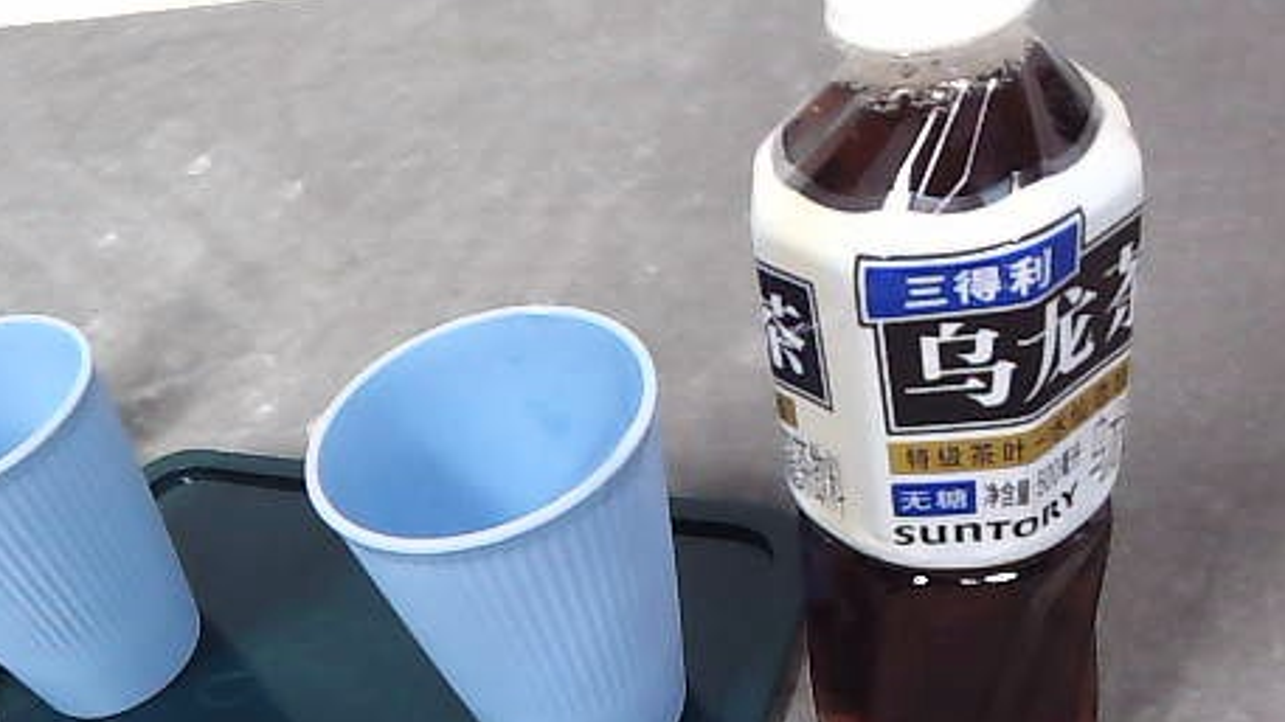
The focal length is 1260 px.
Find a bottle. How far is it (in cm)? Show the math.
Position in the image: (946, 228)
Edge pixels: (769, 361), (1128, 361)
Size in the image = 1128 - 769 = 359 px
Physical size ~ 6.0 cm
Depth = focal length * physical size / size in the image = 1260 * 6.0 / 359 = 21.1 cm
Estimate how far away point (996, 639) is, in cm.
25.3
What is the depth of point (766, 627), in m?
0.356
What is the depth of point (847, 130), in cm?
19.9
